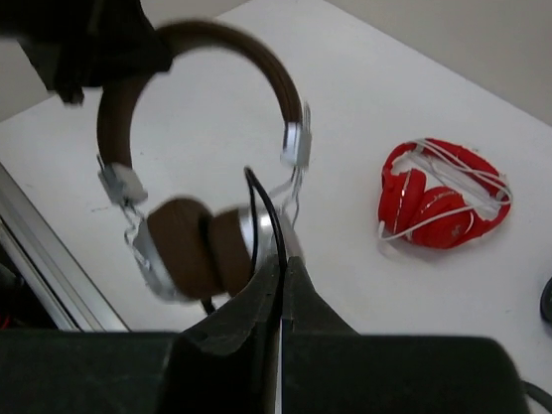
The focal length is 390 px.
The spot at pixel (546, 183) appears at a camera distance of 57 centimetres.
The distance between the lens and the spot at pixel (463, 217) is 46 centimetres.
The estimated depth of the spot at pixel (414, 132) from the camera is 63 centimetres.
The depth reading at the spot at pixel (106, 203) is 56 centimetres.
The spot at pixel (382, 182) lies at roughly 53 centimetres from the camera.
